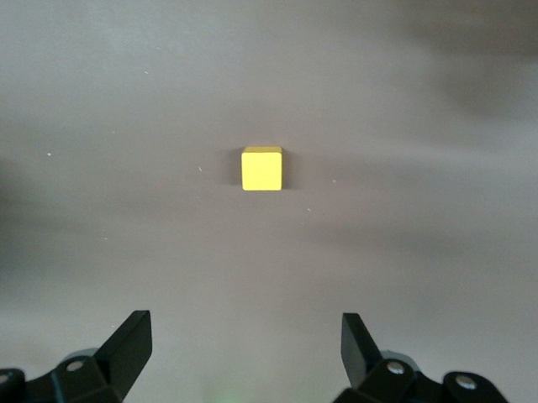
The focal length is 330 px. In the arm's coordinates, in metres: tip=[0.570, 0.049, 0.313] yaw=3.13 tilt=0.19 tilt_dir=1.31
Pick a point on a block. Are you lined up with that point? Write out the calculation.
Block: at (261, 168)
Going straight down, the gripper lands at: (270, 186)
Gap right in the image: about -0.010 m
Gap up in the image: about 0.024 m
Image right, in the arm's axes = (cos(yaw), sin(yaw)) = (cos(3.13), sin(3.13)) = (-1.000, 0.012)
Image up, in the arm's axes = (-sin(yaw), cos(yaw)) = (-0.012, -1.000)
Move = gap right * image right + gap up * image up = -0.010 * (-1.000, 0.012) + 0.024 * (-0.012, -1.000) = (0.010, -0.024) m
New position = tip + move = (0.570, 0.049) + (0.010, -0.024) = (0.580, 0.025) m
Distance to move = sqrt(0.010^2 + (-0.024)^2) = 0.026 m
Lined up (within 0.02 m)? 0.026 >= 0.02, so no
